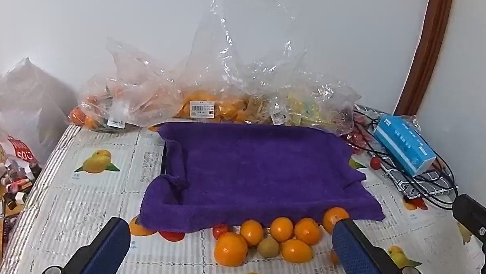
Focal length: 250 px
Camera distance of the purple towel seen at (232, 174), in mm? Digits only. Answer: 416
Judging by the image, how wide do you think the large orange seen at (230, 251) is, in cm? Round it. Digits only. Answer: 4
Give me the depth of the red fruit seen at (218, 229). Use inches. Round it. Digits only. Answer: 12
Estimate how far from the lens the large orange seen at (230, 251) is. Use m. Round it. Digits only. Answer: 0.27
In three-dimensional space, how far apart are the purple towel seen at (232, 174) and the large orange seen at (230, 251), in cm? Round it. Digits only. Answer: 16
